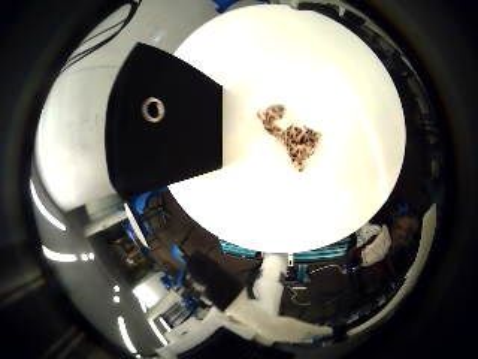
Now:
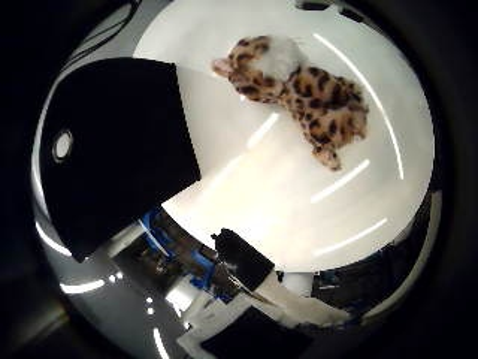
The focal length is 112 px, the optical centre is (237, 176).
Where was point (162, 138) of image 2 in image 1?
[208, 134]
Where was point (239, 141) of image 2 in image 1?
[253, 148]
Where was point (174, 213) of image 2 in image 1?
[179, 195]
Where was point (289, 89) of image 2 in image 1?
[284, 133]
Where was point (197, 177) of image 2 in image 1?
[219, 165]
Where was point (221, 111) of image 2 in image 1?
[247, 130]
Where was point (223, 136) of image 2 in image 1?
[244, 144]
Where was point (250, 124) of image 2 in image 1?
[261, 141]
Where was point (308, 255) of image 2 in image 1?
[284, 232]
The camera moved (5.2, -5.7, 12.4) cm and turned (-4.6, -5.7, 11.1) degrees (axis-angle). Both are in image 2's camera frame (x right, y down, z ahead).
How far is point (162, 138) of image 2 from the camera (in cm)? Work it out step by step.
Same point in image 1: (208, 134)
Lens distortion: too large to triangulate
Estimated depth: about 15.8 cm
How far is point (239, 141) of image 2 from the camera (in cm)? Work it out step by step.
Same point in image 1: (253, 148)
Lens distortion: small
With the camera's turn undone = (253, 148) rotated by (4.6, 5.7, -11.1) degrees = (258, 134)
Disparity in x = 258 - 239 = 19 px
Pixels from centre = 258 - 237 = 21 px
Depth = (focal length * move right - pixels from centre * move ahead) / disparity = (112 * 5.2 - 21 * 12.4) / 19 = (582.4 - 260.4) / 19 = 322 / 19 = 16.9 cm
